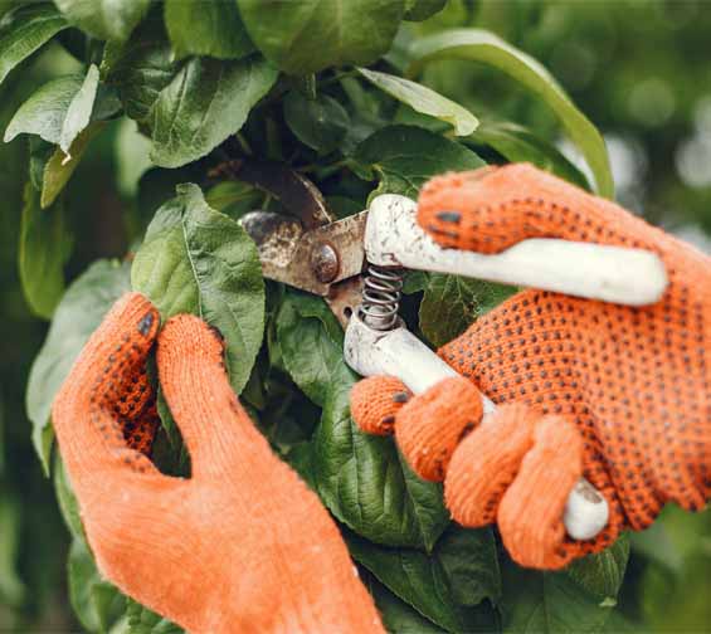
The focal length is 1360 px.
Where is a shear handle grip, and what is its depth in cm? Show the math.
Pixel: (516, 259)
Endpoints: (365, 232), (665, 284)
Apparent size = √((665 − 365)² + (284 − 232)²) = 304 px
Actual size ≈ 12.2 cm
Depth = focal length × actual size ÷ apparent size = 1360 × 12.2 ÷ 304 = 54.6 cm
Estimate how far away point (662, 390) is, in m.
0.538
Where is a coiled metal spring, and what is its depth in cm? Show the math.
Pixel: (381, 297)
Endpoints: (379, 330), (383, 267)
Apparent size = √((383 − 379)² + (330 − 267)²) = 63 px
Actual size ≈ 2.9 cm
Depth = focal length × actual size ÷ apparent size = 1360 × 2.9 ÷ 63 = 62.6 cm
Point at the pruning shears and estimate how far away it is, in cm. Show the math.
Pixel: (400, 244)
Endpoints: (246, 218), (653, 301)
Apparent size = √((653 − 246)² + (301 − 218)²) = 415 px
Actual size ≈ 18.9 cm
Depth = focal length × actual size ÷ apparent size = 1360 × 18.9 ÷ 415 = 61.9 cm
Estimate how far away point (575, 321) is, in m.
0.567
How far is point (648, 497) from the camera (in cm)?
55.2
